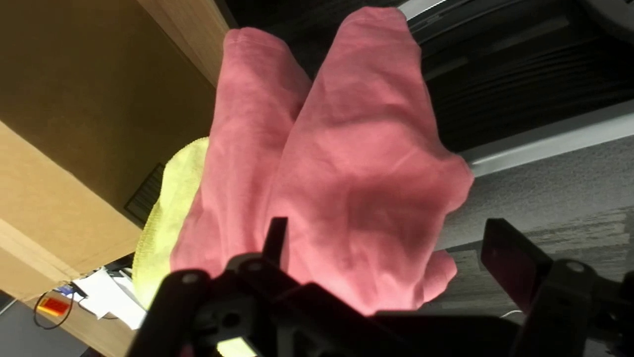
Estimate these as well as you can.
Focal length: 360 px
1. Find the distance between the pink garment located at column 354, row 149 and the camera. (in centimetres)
18.7
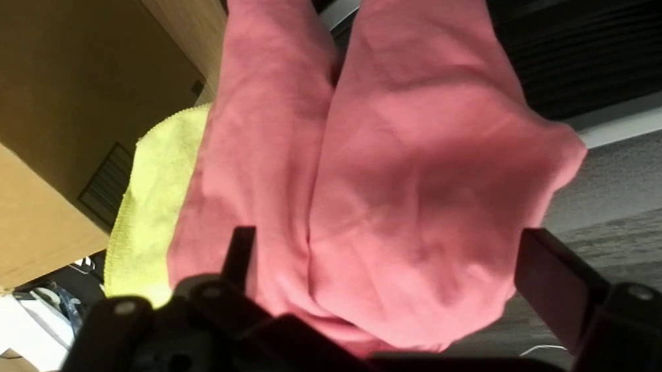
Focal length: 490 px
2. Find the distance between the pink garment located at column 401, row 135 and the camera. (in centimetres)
20.9
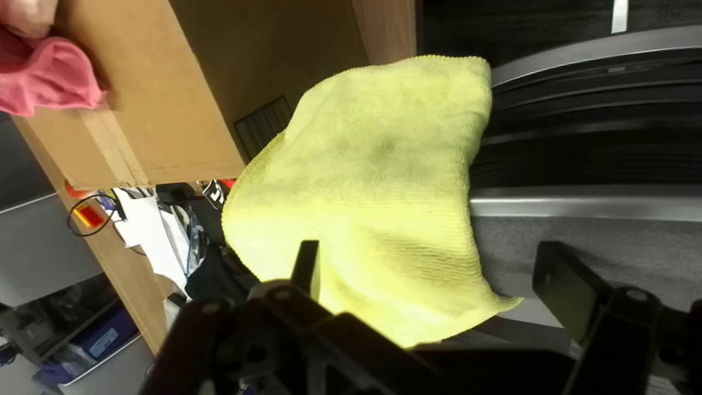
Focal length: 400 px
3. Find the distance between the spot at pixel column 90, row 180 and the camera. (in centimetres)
51.3
